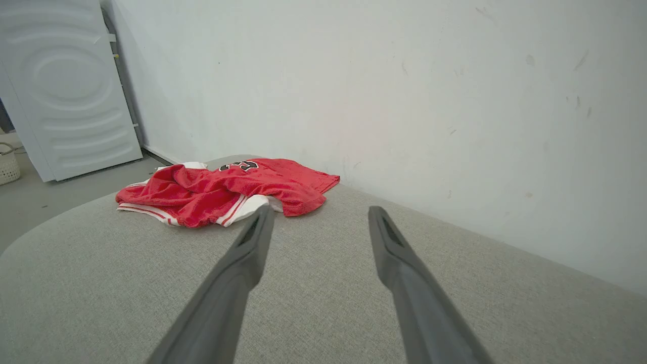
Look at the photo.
the point at (379, 168) or the point at (211, 222) in front: the point at (211, 222)
camera depth of the point at (117, 179): 136.3 cm
distance from camera to the point at (526, 316): 24.2 cm
the point at (465, 155) camera distance: 47.3 cm
Euclidean the point at (83, 88)–the point at (117, 179): 48.9 cm
lens-to-point at (530, 131) distance: 39.6 cm
3D distance between the point at (379, 168) and the point at (530, 131): 29.2 cm
the point at (83, 88) depth value: 123.5 cm
